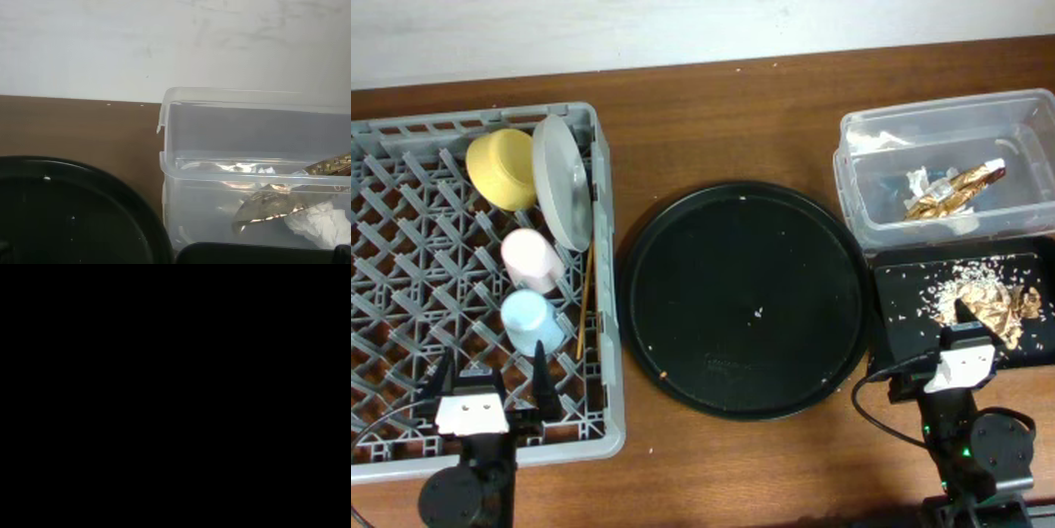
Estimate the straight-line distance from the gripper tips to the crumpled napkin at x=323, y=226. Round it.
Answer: About 25 cm
